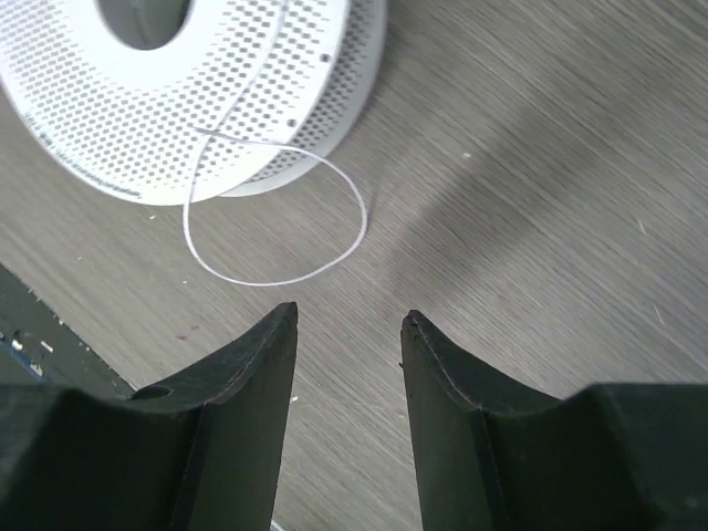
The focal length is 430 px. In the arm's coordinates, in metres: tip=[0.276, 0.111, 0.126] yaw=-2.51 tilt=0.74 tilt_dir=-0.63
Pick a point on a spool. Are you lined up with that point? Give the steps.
Spool: pixel (112, 82)
Where the gripper would land, going straight down: (401, 263)
Error right in the image ≈ -0.132 m
Error up in the image ≈ 0.093 m
Image right, in the arm's axes = (cos(yaw), sin(yaw)) = (cos(-2.51), sin(-2.51)) = (-0.807, -0.590)
Image up, in the arm's axes = (-sin(yaw), cos(yaw)) = (0.590, -0.807)
Move = error right × image right + error up × image up = -0.132 × (-0.807, -0.590) + 0.093 × (0.590, -0.807) = (0.161, 0.003) m
New position = tip + move = (0.276, 0.111) + (0.161, 0.003) = (0.437, 0.114) m
Length of the move = √(0.161² + 0.003²) = 0.161 m
Lined up (within 0.02 m)? 0.161 ≥ 0.02, so no
